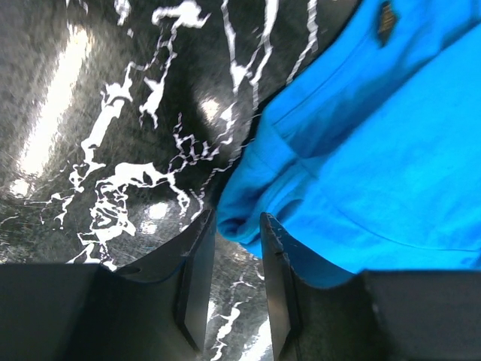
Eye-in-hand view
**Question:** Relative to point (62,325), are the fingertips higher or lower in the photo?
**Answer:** higher

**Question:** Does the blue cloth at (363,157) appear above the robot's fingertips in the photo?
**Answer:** yes

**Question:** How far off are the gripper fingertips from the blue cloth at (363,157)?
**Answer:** 8.5 cm

